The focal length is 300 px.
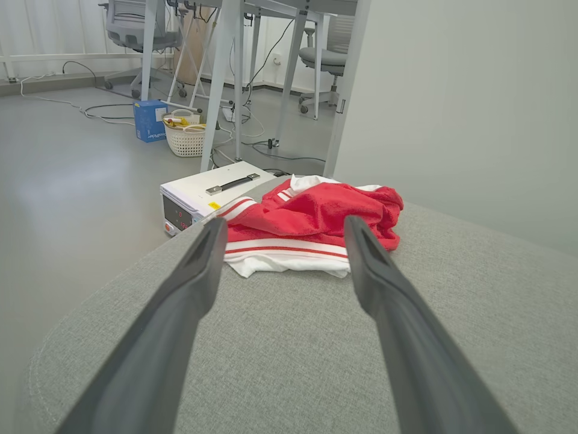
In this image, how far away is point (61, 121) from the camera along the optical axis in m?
1.74

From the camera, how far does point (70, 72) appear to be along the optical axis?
7.765 ft

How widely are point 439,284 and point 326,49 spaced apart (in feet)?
8.83

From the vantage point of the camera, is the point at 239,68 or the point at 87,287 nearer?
the point at 87,287

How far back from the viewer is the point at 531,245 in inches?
16.99

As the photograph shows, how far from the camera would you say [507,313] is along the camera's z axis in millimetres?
298

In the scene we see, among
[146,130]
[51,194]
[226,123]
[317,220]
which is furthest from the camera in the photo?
[226,123]

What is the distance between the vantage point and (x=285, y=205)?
0.34m

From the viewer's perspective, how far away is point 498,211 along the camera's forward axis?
2.144 ft

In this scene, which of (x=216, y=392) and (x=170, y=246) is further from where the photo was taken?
(x=170, y=246)

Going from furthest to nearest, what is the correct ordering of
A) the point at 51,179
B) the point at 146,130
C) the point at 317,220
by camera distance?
1. the point at 146,130
2. the point at 51,179
3. the point at 317,220

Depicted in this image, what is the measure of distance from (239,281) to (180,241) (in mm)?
110

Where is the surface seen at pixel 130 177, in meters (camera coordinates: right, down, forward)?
(-0.693, -0.173, 1.237)

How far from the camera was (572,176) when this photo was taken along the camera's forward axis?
561 millimetres

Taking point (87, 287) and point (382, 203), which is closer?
point (382, 203)

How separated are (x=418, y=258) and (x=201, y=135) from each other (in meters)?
1.27

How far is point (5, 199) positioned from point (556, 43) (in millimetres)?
1599

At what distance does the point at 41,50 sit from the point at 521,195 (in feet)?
10.30

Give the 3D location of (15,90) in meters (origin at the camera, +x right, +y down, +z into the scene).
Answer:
(-2.069, -0.957, 2.013)

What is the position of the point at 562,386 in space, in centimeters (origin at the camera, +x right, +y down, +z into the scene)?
(22.0, 13.7, 23.8)

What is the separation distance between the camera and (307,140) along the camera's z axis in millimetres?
1911

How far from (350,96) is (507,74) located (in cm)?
30.8

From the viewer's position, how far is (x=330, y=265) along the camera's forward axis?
0.30 metres
